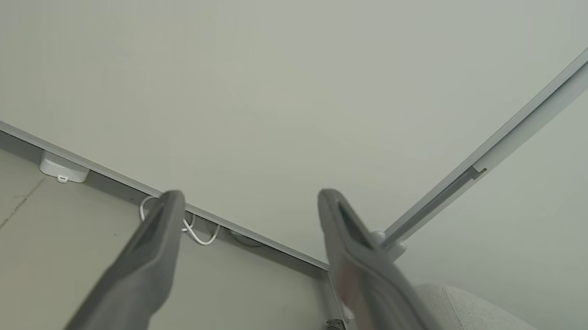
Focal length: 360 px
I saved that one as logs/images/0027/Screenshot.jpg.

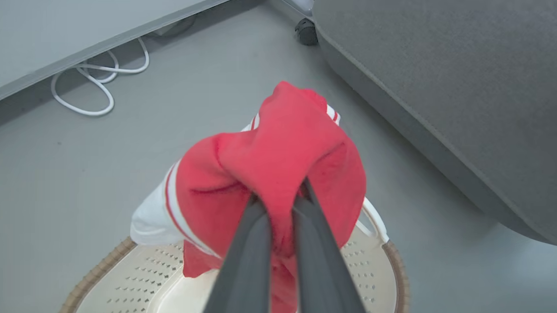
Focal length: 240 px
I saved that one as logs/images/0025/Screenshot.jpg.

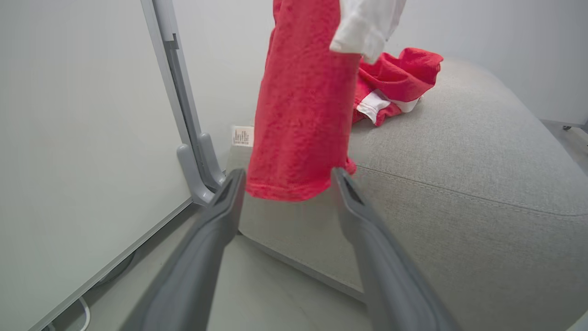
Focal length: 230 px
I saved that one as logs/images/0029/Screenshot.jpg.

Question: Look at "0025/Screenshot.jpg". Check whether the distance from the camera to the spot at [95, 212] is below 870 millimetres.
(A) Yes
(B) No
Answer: (A)

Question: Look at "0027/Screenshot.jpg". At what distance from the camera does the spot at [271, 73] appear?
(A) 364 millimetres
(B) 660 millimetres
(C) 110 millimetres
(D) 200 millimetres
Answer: (B)

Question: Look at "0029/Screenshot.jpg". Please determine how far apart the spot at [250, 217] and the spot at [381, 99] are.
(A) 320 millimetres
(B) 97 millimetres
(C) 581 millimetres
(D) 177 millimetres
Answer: (A)

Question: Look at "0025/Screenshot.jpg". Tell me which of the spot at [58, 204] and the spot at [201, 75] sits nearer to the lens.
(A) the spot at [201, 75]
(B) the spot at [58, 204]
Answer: (B)

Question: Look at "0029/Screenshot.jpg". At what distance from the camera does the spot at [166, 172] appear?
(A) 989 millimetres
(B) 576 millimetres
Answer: (B)

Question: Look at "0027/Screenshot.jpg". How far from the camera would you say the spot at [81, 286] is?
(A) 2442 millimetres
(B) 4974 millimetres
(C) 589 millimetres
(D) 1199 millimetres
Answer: (C)

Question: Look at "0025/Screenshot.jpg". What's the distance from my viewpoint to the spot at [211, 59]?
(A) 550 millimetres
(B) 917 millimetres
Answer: (A)

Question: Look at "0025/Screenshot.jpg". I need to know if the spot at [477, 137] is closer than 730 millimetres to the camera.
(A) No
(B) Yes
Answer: (B)

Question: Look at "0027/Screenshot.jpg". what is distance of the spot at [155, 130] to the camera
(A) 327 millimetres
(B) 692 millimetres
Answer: (B)

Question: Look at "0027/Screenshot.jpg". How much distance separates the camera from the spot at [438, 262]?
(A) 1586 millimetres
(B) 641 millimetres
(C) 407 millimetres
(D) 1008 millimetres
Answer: (D)

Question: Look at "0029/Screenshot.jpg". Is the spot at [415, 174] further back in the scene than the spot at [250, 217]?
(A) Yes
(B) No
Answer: (B)

